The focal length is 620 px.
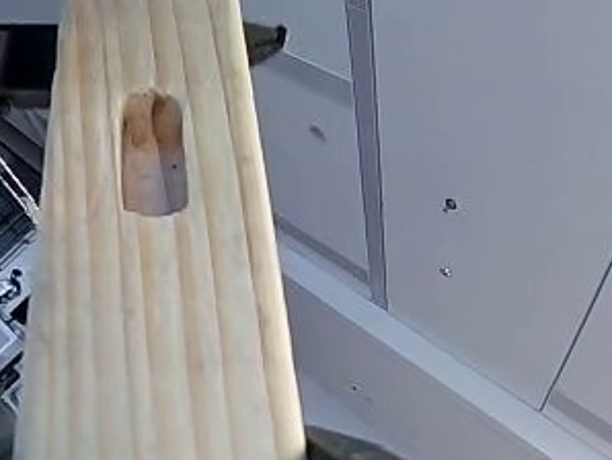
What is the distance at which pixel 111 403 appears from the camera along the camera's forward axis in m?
0.084

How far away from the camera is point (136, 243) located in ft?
0.334

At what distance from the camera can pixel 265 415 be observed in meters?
0.087

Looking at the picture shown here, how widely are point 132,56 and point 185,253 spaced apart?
50 mm

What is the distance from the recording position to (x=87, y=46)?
0.130 meters

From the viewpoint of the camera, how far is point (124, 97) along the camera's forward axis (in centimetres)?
12.4

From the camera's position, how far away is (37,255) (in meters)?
0.099

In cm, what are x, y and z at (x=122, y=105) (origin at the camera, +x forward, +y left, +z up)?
(12.2, 3.5, 2.4)

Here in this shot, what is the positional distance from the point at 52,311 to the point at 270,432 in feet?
0.127

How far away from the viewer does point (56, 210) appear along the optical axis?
0.342 feet

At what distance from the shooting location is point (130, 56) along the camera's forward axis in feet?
0.429

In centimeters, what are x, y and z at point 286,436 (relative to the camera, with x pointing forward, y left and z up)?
(8.5, 0.2, -2.9)

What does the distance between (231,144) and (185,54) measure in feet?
0.080

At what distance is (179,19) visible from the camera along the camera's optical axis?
136 millimetres

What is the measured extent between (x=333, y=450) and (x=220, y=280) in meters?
0.034

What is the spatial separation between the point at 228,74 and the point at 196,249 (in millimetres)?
43

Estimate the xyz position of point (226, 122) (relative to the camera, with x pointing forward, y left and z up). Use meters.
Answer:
(0.123, 0.015, 0.020)
